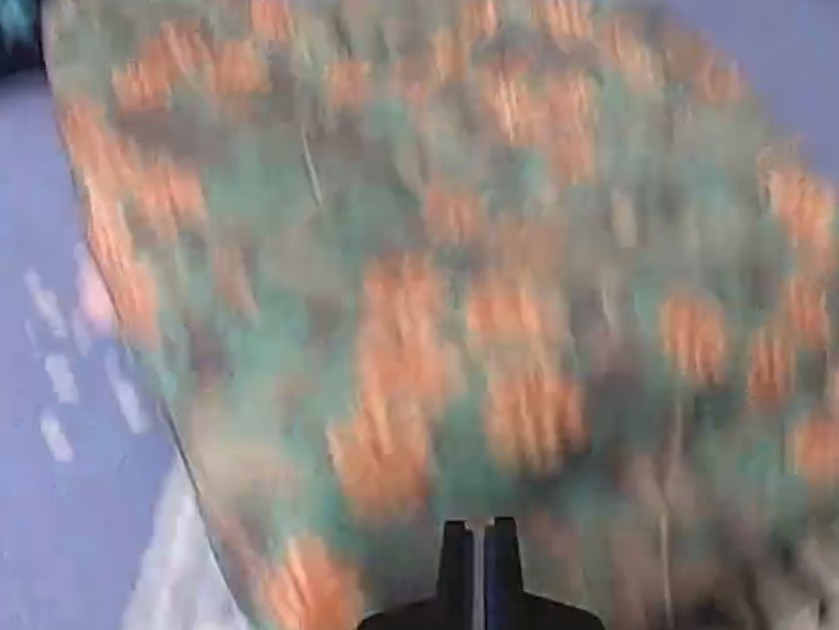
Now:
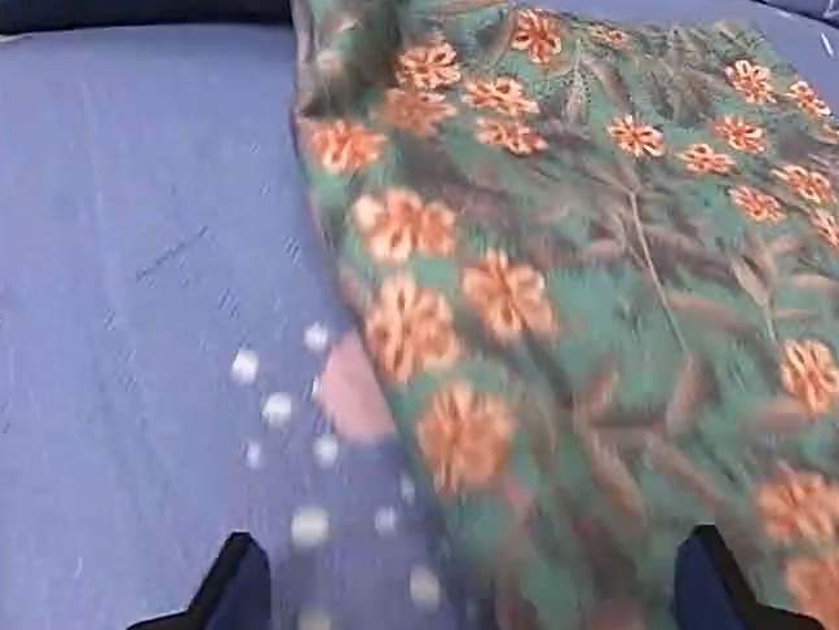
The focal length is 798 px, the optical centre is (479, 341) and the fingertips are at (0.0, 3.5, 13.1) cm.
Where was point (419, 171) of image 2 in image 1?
[128, 134]
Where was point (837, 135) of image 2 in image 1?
[561, 34]
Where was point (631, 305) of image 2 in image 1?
[279, 189]
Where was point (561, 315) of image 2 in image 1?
[211, 205]
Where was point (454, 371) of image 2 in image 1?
[129, 263]
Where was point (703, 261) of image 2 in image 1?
[364, 149]
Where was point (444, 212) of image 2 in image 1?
[136, 158]
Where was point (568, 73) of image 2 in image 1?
[295, 35]
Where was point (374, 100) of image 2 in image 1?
[103, 95]
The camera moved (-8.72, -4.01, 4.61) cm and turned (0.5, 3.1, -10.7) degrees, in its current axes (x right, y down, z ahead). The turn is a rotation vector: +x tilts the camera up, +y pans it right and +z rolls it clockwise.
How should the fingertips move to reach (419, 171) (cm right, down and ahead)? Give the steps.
Same point in image 1: (128, 134)
Lens distortion: too large to triangulate
Depth ≈ 17.8 cm
Right of the camera = (x - centre x) * depth / focal length = (419 - 479) * 17.8 / 798 = -1.3 cm
Down from the camera = (y - centre y) * depth / focal length = (171 - 341) * 17.8 / 798 = -3.8 cm
From the fingertips = (right, down, depth) - fingertips = (-1.3, -3.8, 17.8) - (0.0, 3.5, 13.1) = (-1.3, -7.3, 4.7) cm
Would the fingertips close on that exact spot? no
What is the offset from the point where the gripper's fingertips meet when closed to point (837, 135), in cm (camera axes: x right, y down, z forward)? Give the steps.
Same point in image 1: (561, 34)
Lens distortion: too large to triangulate
Depth ≈ 26.6 cm
Right of the camera ≈ 13.2 cm
Down from the camera ≈ -7.6 cm
From the fingertips = (right, down, depth) - fingertips = (13.2, -7.6, 26.6) - (0.0, 3.5, 13.1) = (13.2, -11.1, 13.5) cm
Would the fingertips close on that exact spot? no
